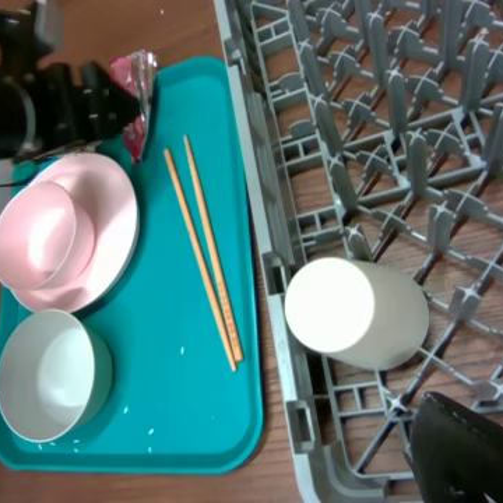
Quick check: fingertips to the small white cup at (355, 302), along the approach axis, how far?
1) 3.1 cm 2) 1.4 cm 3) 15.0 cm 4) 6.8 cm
3
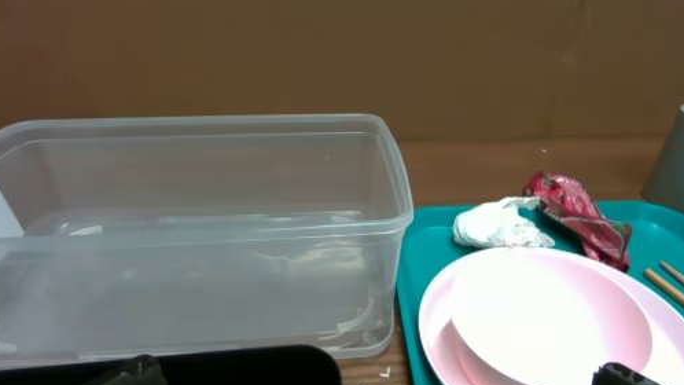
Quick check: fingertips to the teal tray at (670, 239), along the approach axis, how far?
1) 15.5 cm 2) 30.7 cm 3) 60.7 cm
2
